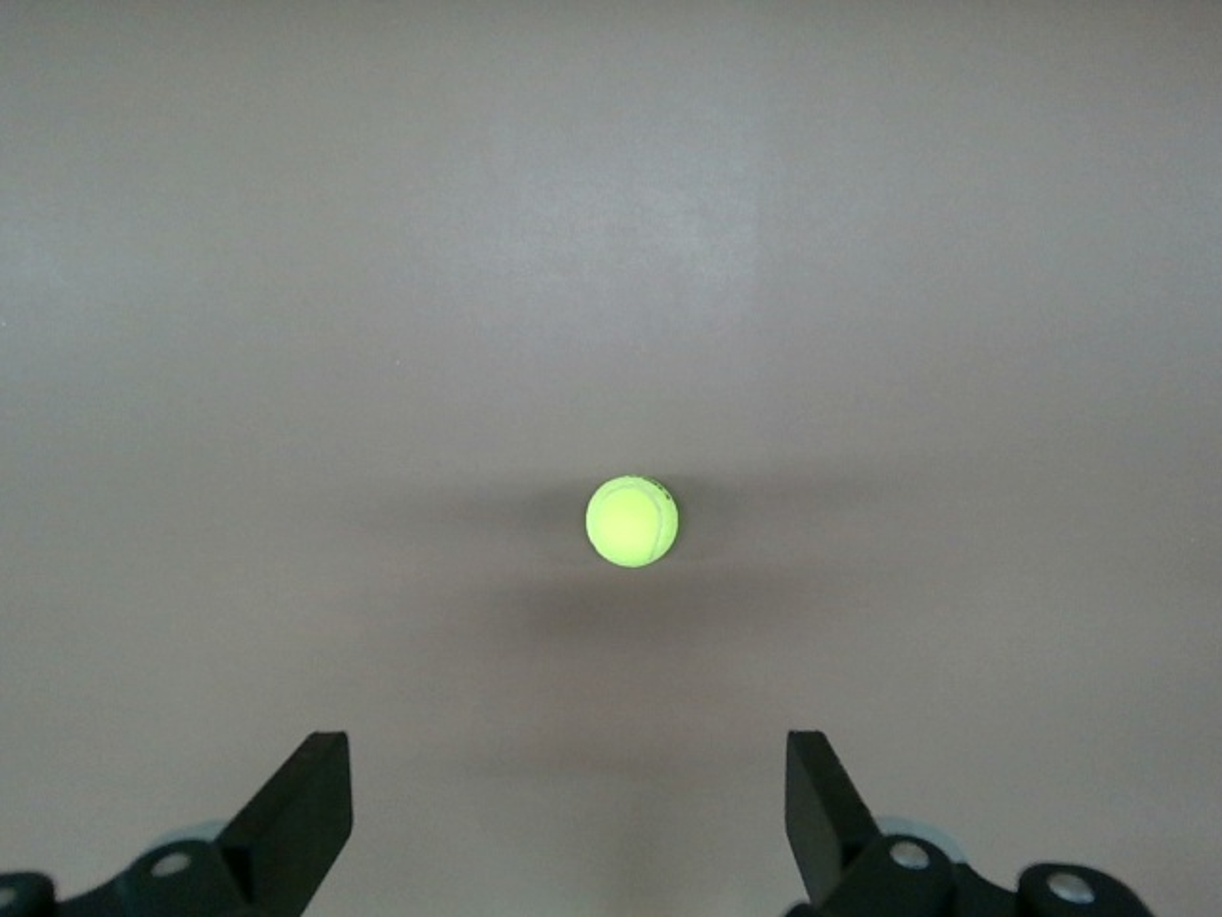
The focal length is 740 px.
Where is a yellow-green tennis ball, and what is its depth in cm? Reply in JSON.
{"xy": [631, 514], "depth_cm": 48.6}
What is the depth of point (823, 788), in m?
0.12
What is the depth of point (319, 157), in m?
0.53
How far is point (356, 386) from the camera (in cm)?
55.8
